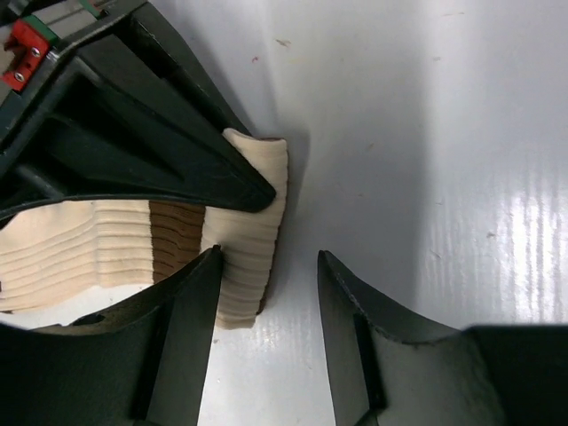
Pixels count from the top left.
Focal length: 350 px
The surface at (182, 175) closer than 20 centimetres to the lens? yes
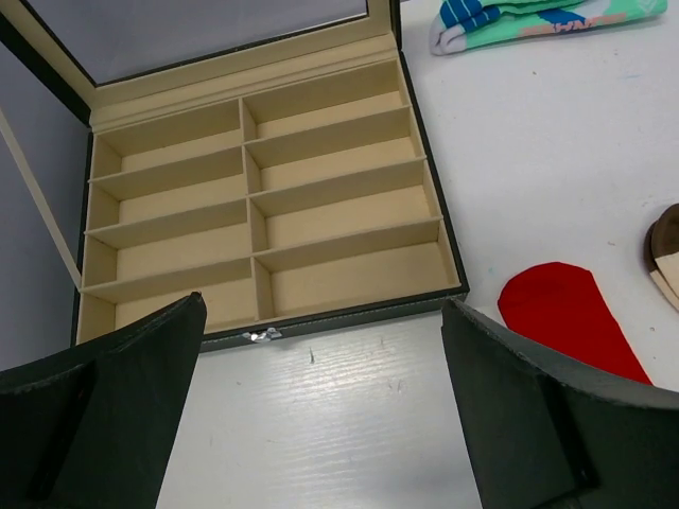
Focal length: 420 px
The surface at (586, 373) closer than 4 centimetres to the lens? no
